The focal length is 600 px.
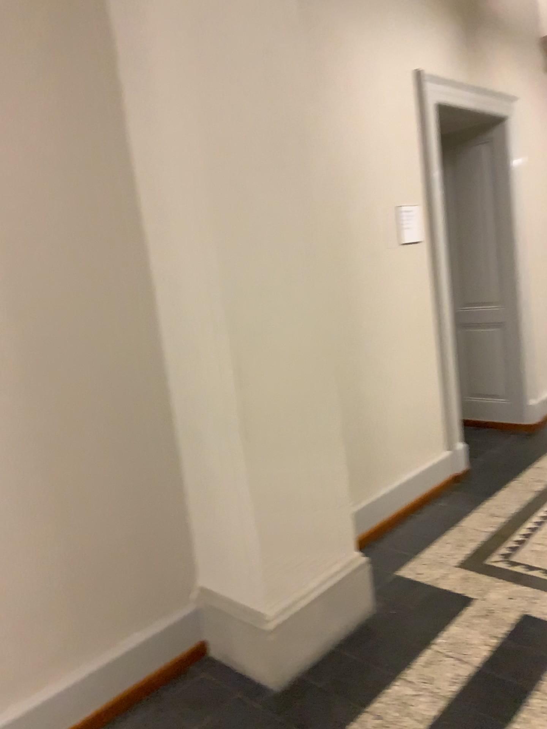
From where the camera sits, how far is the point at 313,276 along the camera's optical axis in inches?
88.0

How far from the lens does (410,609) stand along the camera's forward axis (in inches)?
98.3

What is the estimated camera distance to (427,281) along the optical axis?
3543 millimetres

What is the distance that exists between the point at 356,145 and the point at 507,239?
6.50ft

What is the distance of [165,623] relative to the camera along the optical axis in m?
2.25

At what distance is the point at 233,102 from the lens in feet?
6.40

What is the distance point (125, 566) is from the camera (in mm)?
2145

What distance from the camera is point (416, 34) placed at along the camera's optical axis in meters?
3.41

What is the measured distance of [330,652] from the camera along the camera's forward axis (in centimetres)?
228

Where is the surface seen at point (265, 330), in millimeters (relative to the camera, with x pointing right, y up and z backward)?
(-25, 90, -2068)

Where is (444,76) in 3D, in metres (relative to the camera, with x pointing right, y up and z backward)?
(1.03, 1.68, -3.63)

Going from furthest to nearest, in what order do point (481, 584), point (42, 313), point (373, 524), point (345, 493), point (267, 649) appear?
point (373, 524)
point (481, 584)
point (345, 493)
point (267, 649)
point (42, 313)

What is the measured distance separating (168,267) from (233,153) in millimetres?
487

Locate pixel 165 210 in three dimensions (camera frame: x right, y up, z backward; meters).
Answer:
(-0.38, 0.52, -2.15)

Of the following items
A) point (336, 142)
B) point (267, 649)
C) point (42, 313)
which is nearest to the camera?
point (42, 313)

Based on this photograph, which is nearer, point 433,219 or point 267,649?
point 267,649

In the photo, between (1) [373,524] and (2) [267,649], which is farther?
(1) [373,524]

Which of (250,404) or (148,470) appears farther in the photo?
(148,470)

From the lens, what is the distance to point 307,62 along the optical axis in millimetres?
2219

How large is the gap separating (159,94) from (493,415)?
148 inches

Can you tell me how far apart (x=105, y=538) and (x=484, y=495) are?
2305 mm

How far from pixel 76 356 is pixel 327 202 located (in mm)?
1077

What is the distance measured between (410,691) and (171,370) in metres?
1.40
